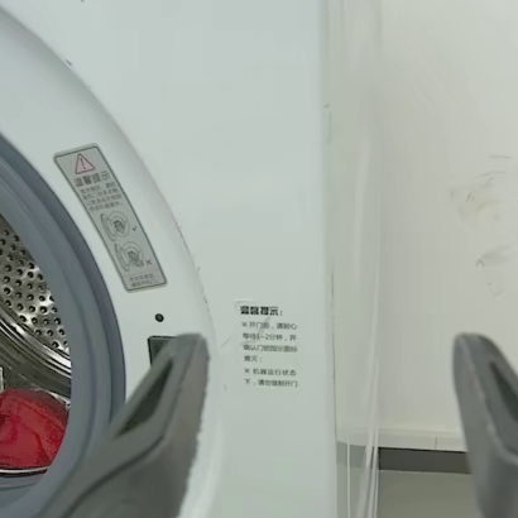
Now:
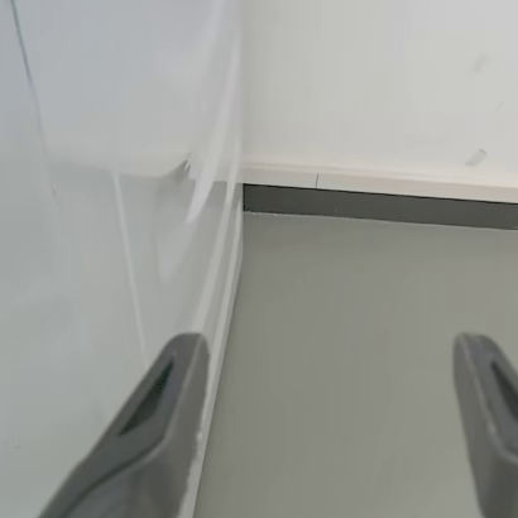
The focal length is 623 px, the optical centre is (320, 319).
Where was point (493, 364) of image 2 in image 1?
on the gripper
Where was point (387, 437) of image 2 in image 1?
out of view
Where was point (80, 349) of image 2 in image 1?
out of view
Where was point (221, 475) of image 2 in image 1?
out of view
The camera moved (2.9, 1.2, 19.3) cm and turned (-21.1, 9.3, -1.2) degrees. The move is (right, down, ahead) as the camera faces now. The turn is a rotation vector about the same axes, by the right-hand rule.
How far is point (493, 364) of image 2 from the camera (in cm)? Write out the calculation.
In image 1: it moves with the camera, so can't triangulate
Estimated depth ~ 10.0 cm
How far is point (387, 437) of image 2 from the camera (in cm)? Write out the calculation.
In image 1: out of view, so can't triangulate
Estimated depth ~ 61.0 cm
